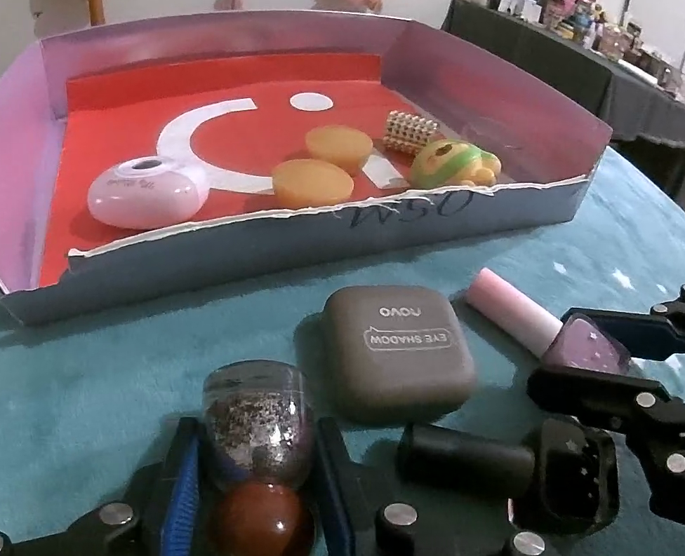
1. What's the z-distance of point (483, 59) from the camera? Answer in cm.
It's roughly 29.1 centimeters from the lens.
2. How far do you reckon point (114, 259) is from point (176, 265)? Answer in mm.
Roughly 23 millimeters.
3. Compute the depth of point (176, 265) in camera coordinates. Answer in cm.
About 13.5 centimeters from the camera.
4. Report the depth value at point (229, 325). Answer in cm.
15.0 centimeters.
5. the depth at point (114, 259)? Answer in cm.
Roughly 11.7 centimeters.
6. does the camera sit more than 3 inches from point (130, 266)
Yes.
